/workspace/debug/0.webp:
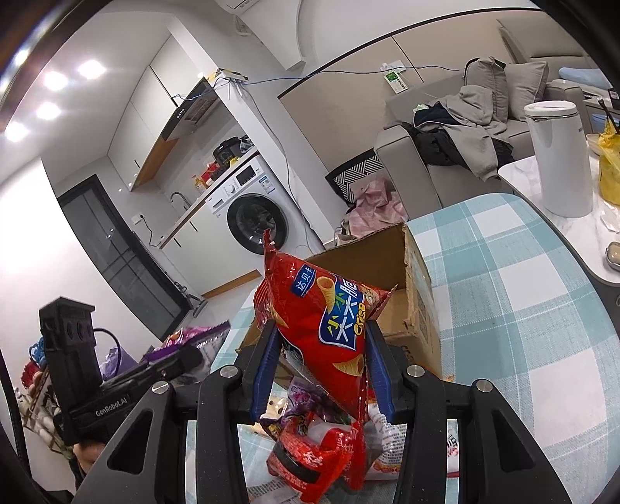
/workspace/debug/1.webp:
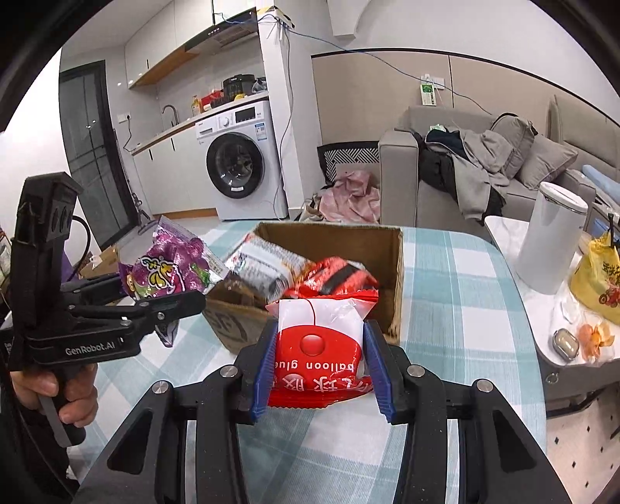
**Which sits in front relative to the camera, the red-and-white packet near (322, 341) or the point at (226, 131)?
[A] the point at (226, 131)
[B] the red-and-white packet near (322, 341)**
B

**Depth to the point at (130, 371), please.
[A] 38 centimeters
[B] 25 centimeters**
B

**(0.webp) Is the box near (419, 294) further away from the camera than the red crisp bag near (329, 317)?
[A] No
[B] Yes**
B

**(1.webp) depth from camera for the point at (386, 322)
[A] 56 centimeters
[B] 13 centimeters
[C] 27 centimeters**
C

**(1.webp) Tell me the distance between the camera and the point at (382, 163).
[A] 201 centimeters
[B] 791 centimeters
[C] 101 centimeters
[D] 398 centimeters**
C

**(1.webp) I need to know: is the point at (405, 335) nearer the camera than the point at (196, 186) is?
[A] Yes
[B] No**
A

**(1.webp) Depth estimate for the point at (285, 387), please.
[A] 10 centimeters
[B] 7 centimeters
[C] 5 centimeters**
A

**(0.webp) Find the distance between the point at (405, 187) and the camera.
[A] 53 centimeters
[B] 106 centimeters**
B

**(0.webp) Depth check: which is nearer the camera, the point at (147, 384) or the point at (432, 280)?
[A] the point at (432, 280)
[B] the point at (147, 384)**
B

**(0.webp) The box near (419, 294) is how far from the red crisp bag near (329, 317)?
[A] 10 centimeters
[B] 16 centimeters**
A

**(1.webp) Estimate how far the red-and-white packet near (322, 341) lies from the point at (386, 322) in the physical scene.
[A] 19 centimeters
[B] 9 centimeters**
A

